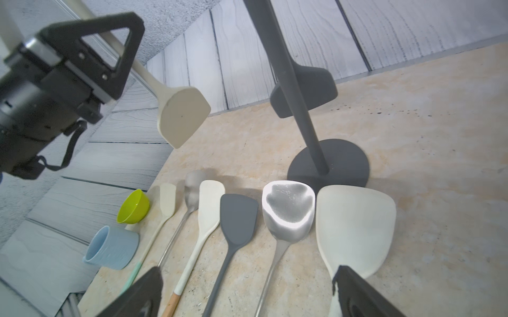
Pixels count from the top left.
- axial distance tip to the grey spatula at (x=239, y=207): 20.7cm
- the grey spatula at (x=239, y=207) offset from gripper (L/R): 2.5cm left
